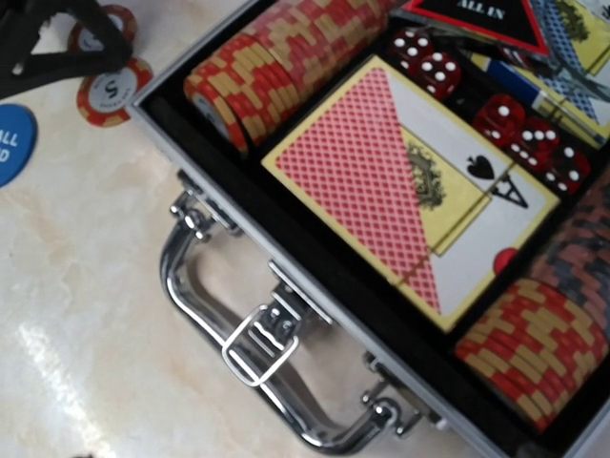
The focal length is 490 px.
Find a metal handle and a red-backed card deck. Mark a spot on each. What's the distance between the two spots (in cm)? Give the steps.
Metal handle: at (280, 385), depth: about 16.8 cm
Red-backed card deck: at (422, 196), depth: about 16.7 cm
Offset in the image plane: about 8.4 cm
Depth offset = 16.8 - 16.7 = 0.1 cm
Straight-line distance = sqrt(offset in the image plane^2 + depth offset^2) = sqrt(8.4^2 + 0.1^2) = 8.4 cm
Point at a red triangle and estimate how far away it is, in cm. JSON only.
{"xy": [483, 24], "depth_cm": 17.5}
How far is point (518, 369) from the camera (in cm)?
12.9
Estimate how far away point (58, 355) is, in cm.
19.1
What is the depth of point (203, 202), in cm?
17.0
